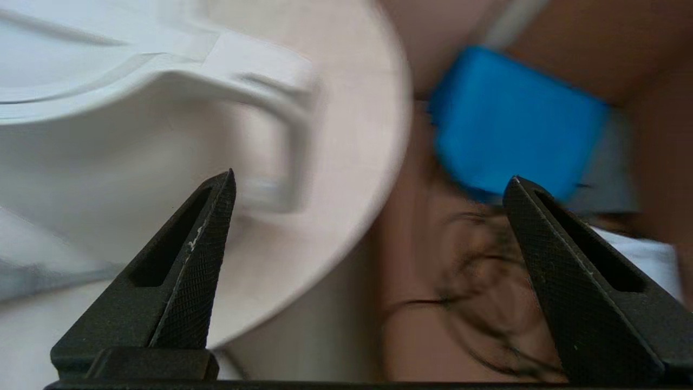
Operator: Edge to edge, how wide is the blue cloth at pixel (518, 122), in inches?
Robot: 12.7 inches.
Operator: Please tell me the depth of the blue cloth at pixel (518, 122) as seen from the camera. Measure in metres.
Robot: 0.618 metres.
